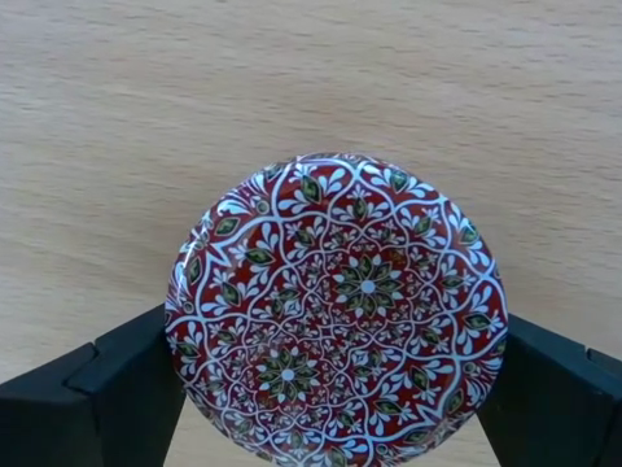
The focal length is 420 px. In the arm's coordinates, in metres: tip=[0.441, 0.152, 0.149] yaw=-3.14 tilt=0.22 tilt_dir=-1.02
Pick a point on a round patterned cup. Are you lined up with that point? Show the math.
Round patterned cup: at (338, 305)
Where the gripper would land: (322, 310)
Offset right in the picture ≈ 0.004 m
Offset up in the picture ≈ 0.013 m
Picture right, in the arm's axes = (cos(yaw), sin(yaw)) = (cos(-3.14), sin(-3.14)) = (-1.000, -0.002)
Picture up, in the arm's axes = (-sin(yaw), cos(yaw)) = (0.002, -1.000)
Move = offset right · picture right + offset up · picture up = 0.004 · (-1.000, -0.002) + 0.013 · (0.002, -1.000) = (-0.004, -0.013) m
New position = tip + move = (0.441, 0.152) + (-0.004, -0.013) = (0.437, 0.139) m
Distance to move = √((-0.004)² + (-0.013)²) = 0.014 m
Lined up (within 0.02 m)? 0.014 < 0.02, so yes
